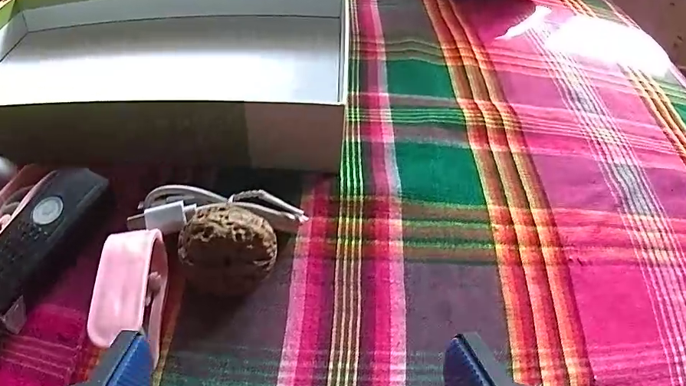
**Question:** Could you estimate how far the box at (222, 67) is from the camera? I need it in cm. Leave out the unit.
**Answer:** 25.0

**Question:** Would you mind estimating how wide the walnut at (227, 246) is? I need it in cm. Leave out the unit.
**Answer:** 3.1

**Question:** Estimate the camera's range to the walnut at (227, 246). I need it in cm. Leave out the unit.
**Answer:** 14.1

